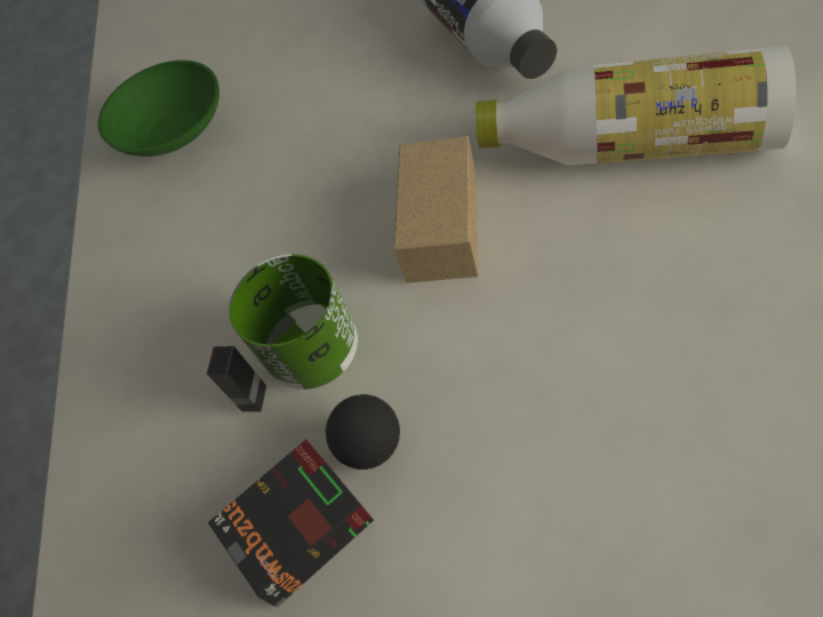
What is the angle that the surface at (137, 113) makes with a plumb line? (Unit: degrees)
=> 52
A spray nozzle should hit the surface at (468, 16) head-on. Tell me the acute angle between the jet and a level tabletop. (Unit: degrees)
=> 36
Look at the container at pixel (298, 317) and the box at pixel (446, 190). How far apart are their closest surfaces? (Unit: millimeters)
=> 41
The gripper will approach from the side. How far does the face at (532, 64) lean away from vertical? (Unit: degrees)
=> 0
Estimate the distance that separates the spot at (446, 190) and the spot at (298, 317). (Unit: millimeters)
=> 121
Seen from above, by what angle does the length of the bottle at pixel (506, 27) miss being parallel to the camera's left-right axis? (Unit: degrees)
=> 63
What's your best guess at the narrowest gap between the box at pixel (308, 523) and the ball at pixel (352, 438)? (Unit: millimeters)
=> 5
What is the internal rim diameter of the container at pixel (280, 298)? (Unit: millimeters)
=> 58
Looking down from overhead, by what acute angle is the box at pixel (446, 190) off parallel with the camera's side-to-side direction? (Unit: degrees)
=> 88
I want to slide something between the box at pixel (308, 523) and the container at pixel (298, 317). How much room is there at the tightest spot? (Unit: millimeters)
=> 43
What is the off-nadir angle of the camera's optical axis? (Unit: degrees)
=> 34
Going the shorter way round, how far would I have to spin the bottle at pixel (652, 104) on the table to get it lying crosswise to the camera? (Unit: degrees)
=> 5
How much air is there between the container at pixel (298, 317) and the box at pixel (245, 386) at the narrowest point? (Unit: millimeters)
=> 6
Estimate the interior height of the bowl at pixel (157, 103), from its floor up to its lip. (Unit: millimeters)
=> 27
